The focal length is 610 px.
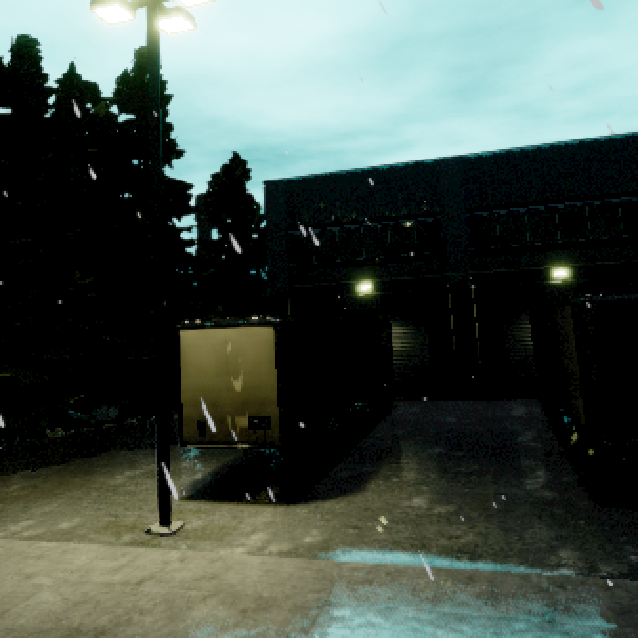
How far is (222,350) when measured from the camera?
41.2ft

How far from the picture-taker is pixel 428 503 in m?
12.1

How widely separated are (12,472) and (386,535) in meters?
10.8

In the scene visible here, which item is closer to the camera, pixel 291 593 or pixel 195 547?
pixel 291 593

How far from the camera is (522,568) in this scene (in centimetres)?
897

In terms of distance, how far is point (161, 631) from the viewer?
7.20 metres

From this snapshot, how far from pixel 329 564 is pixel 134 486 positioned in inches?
274

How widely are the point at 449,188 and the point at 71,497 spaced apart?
1890 centimetres

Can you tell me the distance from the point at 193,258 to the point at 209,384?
1092cm

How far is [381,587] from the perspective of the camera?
811cm

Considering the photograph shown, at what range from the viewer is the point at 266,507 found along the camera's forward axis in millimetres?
12277

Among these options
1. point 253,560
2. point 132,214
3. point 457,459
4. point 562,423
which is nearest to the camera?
point 253,560

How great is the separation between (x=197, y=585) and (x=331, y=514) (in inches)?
147

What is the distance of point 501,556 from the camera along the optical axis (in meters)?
9.39

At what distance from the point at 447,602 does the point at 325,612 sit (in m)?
1.41

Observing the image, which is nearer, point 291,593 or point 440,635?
point 440,635

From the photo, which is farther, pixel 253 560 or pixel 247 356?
pixel 247 356

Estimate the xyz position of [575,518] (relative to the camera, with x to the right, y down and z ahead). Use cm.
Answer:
(420, 319, 1091)

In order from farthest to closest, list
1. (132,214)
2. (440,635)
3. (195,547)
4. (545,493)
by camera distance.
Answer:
(132,214) → (545,493) → (195,547) → (440,635)

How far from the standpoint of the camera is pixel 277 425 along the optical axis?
12.3 metres

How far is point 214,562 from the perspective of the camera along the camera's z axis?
9.13m

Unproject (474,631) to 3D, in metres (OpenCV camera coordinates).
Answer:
(1.59, 3.17, 6.97)

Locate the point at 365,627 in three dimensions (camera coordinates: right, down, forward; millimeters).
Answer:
(471, 3238, 7123)
